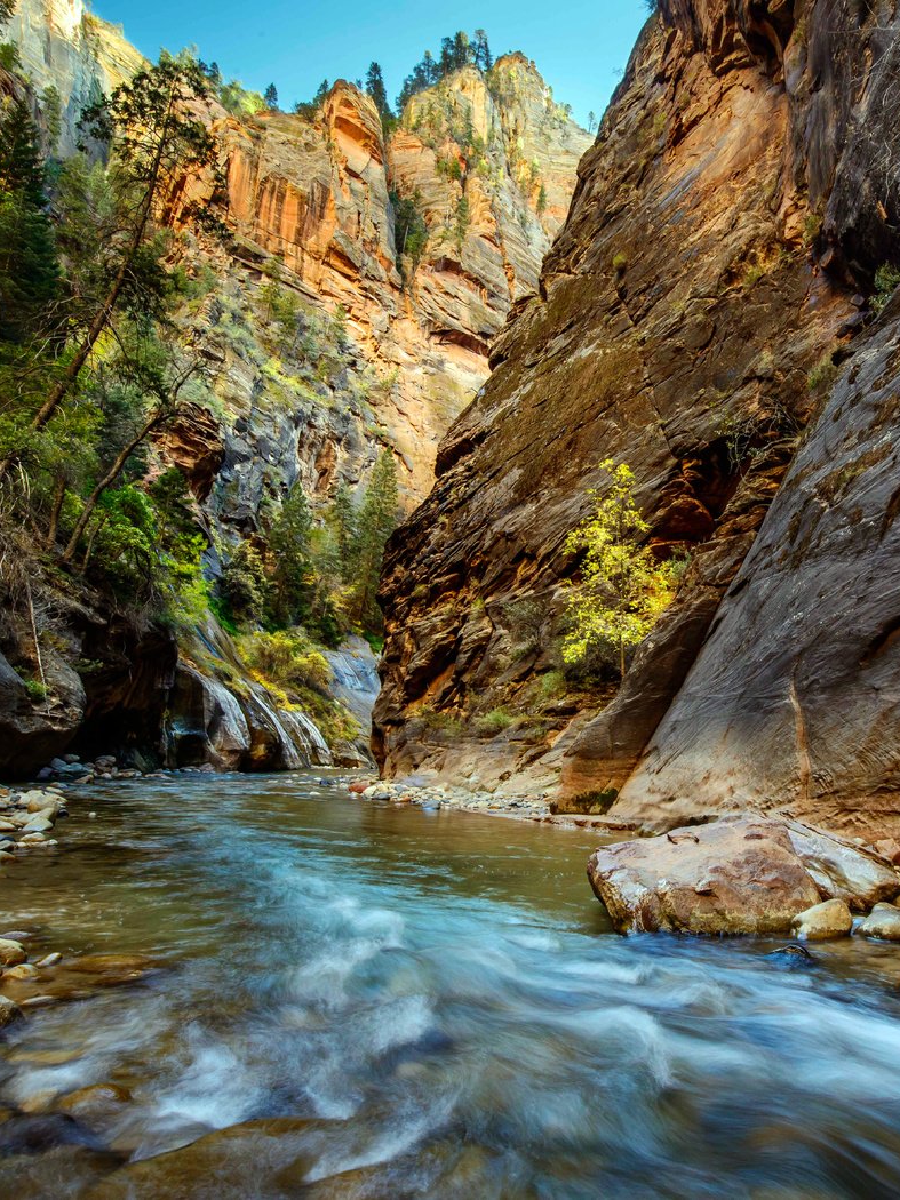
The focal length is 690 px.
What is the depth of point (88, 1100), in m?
2.654
